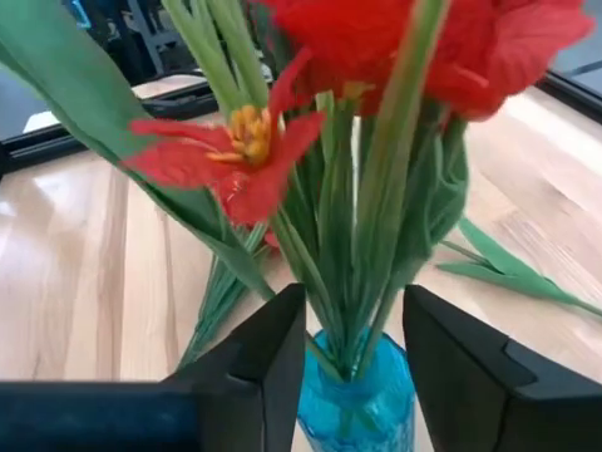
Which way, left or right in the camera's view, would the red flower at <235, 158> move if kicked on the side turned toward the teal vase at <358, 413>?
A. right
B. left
B. left
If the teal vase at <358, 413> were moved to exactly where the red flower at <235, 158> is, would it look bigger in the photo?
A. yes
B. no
A. yes
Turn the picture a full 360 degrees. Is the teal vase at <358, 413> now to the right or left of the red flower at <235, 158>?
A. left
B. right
B. right
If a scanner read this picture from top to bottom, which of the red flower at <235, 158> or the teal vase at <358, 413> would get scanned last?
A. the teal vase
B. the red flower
A. the teal vase
